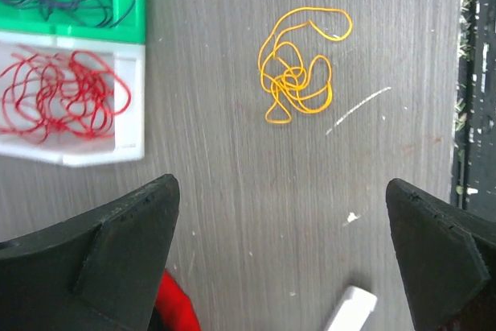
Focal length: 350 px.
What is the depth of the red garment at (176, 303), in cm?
41.6
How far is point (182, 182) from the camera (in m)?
0.407
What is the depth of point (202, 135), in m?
0.390
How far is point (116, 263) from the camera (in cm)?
9.5
